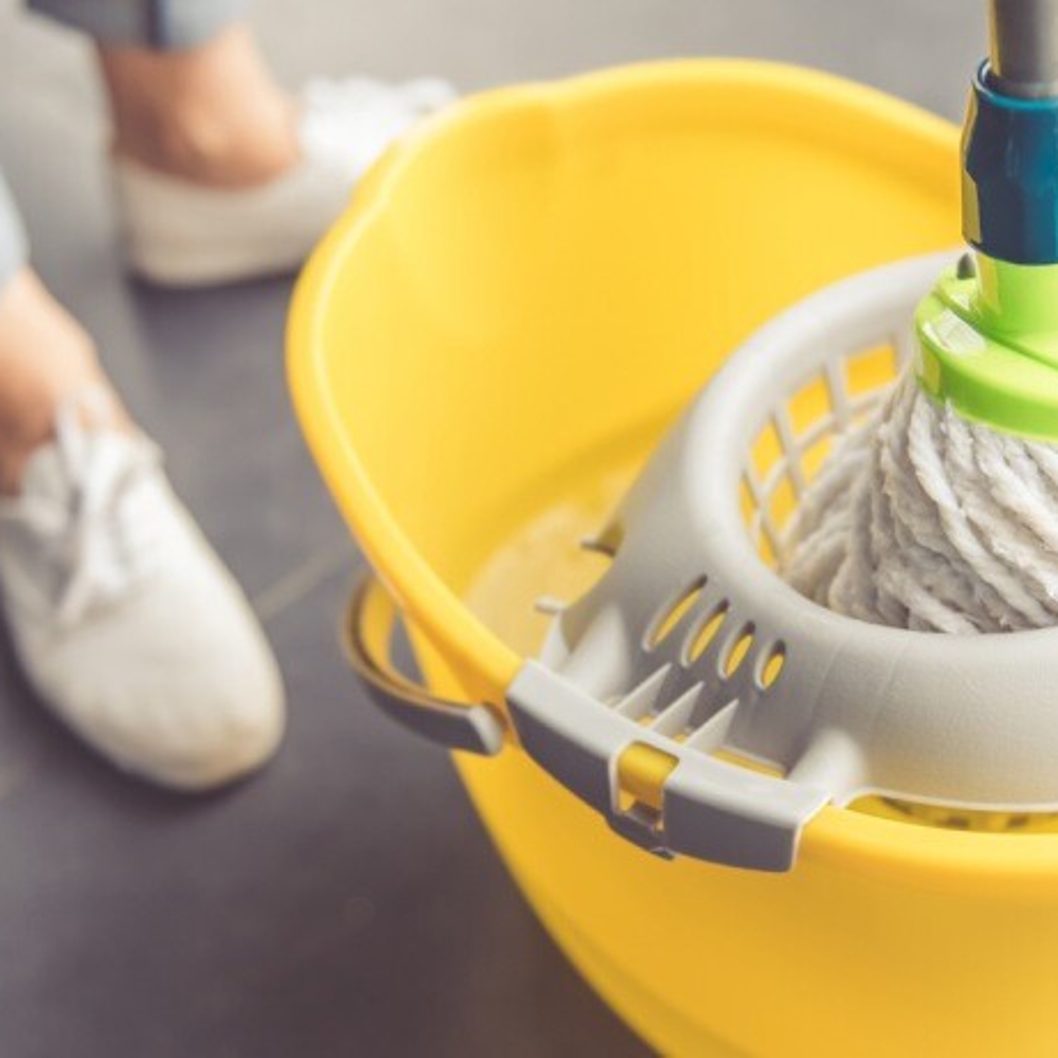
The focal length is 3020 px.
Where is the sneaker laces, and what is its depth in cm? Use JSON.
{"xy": [95, 512], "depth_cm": 141.2}
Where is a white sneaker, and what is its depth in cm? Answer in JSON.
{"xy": [129, 609], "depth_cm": 140.1}
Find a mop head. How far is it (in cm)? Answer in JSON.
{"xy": [1017, 496], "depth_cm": 104.9}
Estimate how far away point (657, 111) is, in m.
1.27
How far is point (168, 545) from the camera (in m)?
1.41
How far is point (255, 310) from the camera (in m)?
1.59
